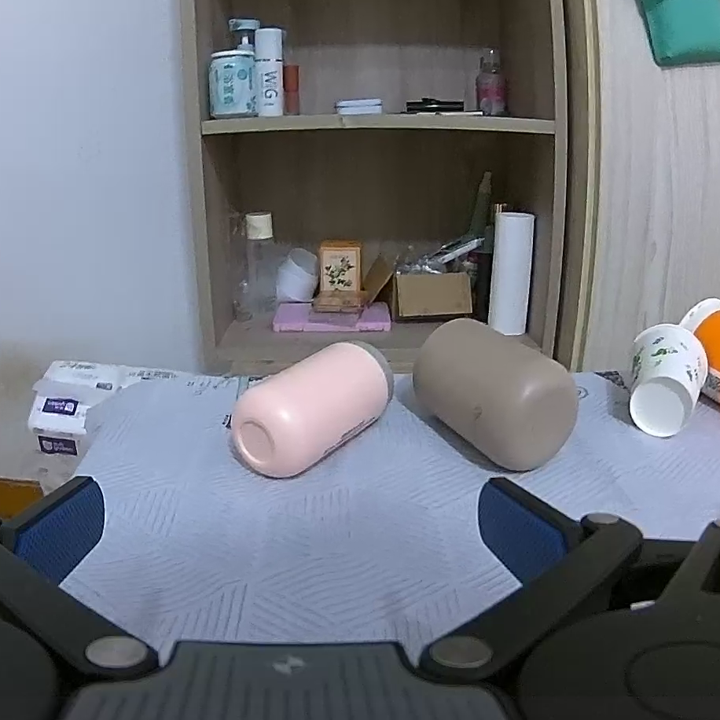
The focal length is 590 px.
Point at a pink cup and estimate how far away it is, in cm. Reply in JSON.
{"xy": [309, 408], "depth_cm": 35.4}
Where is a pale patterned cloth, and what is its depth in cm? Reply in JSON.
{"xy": [277, 552], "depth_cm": 29.5}
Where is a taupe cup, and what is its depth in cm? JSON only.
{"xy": [498, 393], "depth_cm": 34.1}
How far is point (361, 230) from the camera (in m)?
1.008
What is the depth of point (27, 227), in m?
1.151
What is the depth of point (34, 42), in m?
1.009
